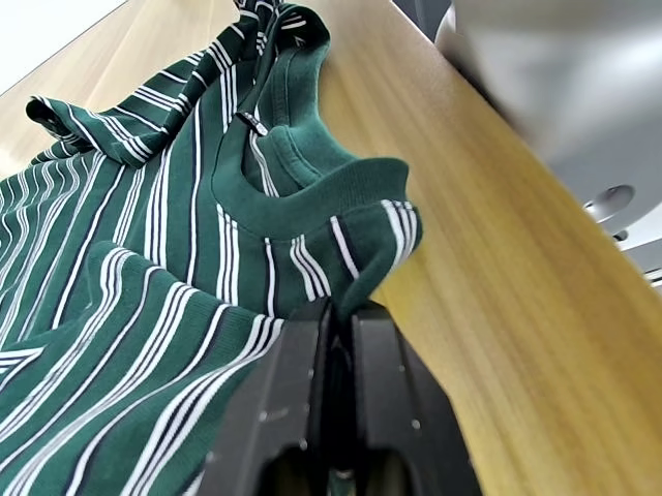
| depth of point (251, 233) | 13.0cm |
| depth of point (163, 87) | 23.1cm |
| depth of point (140, 377) | 11.3cm |
| depth of point (166, 268) | 13.6cm |
| depth of point (166, 84) | 23.1cm |
